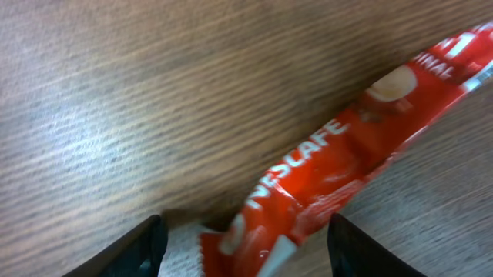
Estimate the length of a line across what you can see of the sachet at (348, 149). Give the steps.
True size ~ 2.7 cm
Edge pixels: (325, 124), (372, 176)
Apparent size = sqrt((372 - 325)**2 + (176 - 124)**2) = 70 px
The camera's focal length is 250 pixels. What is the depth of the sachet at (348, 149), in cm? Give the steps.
Distance from the camera = focal length * true size / apparent size = 250 * 2.7 / 70 = 9.6 cm
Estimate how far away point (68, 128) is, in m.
0.092
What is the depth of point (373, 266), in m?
0.062
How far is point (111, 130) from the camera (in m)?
0.094
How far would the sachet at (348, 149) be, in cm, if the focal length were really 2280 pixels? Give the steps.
Distance from the camera = focal length * true size / apparent size = 2280 * 2.7 / 70 = 87.9 cm
